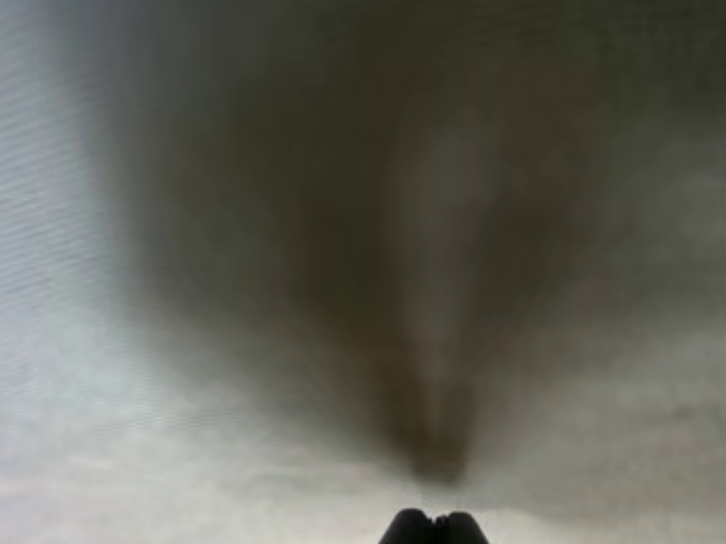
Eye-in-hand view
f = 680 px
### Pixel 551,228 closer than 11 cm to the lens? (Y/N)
Y.

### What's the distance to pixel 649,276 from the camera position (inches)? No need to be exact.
3 in.

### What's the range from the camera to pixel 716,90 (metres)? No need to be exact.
0.05 m.

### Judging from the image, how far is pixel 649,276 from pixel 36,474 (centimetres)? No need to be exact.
11 cm.

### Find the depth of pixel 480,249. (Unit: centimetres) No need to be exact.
7 cm.

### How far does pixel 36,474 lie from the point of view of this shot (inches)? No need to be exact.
5 in.

